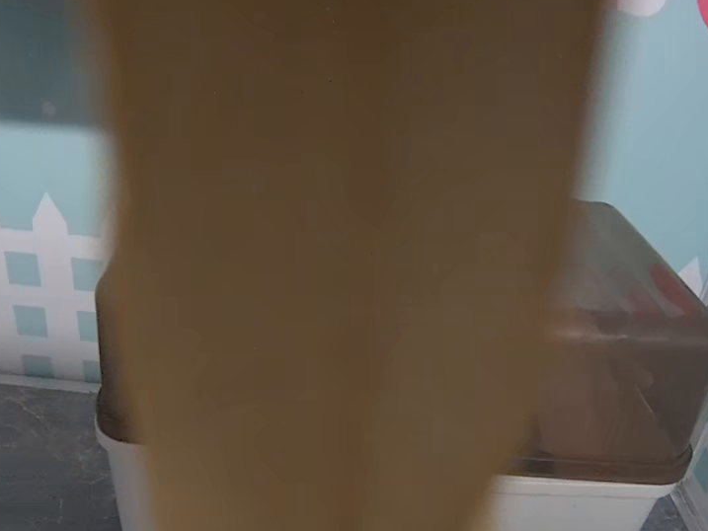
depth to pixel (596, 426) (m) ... 0.354
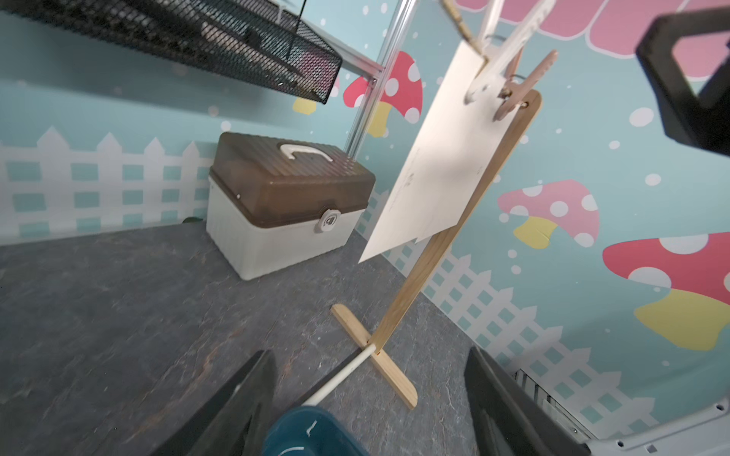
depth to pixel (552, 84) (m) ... 0.533
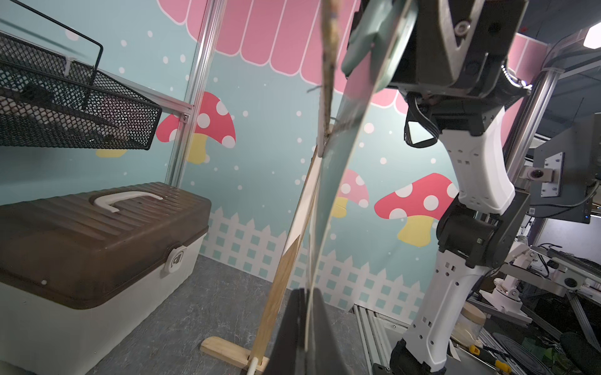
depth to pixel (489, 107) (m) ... 0.248
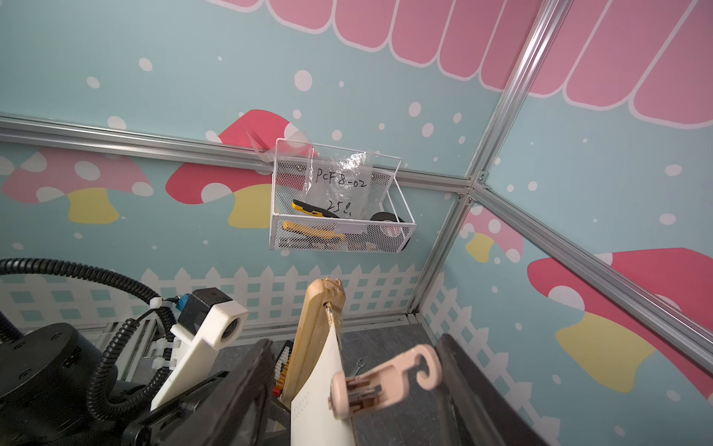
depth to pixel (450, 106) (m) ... 0.535
